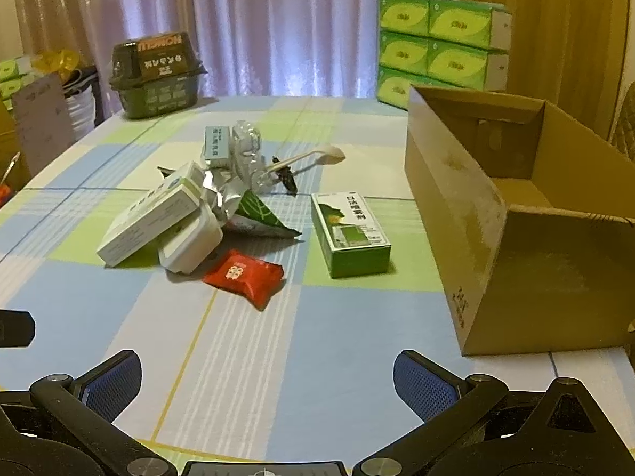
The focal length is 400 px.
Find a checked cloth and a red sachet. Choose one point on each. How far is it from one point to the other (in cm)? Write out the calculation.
Checked cloth: at (210, 357), depth ≈ 30.0 cm
Red sachet: at (243, 274), depth ≈ 34.9 cm
Offset across the image ≈ 6.6 cm
Depth offset = 34.9 - 30.0 = 4.9 cm
Straight-line distance = √(offset across the image² + depth offset²) = √(6.6² + 4.9²) = 8.2 cm
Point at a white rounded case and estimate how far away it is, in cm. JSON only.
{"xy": [193, 240], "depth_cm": 35.5}
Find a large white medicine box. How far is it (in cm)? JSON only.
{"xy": [150, 219], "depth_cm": 36.5}
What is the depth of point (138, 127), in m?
0.76
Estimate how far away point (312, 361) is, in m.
0.29
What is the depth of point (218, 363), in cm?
29.5
